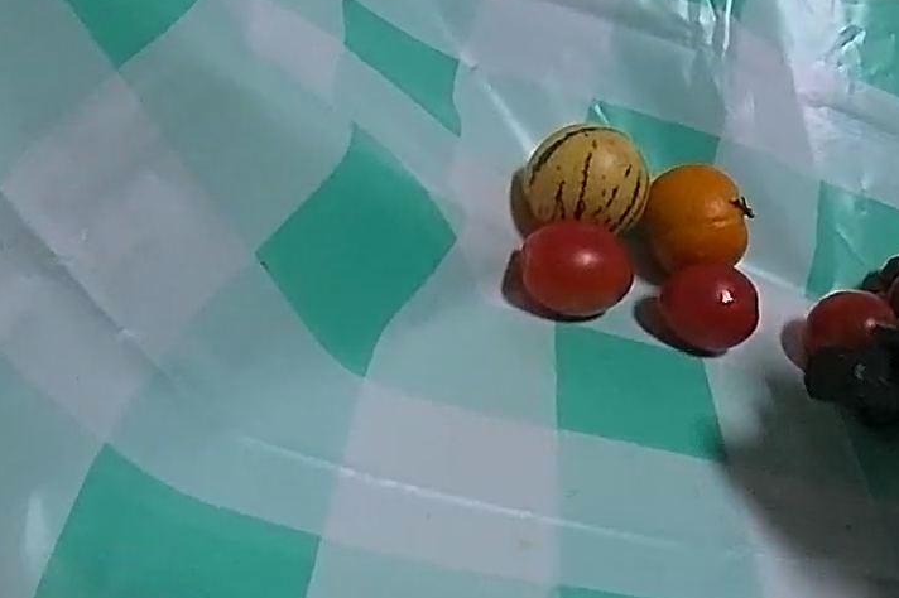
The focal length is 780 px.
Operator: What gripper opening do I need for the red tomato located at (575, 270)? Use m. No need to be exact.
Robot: 0.04
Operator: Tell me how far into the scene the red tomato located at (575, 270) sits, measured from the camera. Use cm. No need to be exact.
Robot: 26
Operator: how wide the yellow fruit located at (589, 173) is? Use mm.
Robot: 45
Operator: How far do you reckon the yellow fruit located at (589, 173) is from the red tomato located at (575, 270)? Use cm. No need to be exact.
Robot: 4
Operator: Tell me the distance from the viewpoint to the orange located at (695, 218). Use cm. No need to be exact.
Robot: 28
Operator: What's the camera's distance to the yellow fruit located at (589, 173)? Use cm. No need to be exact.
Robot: 27
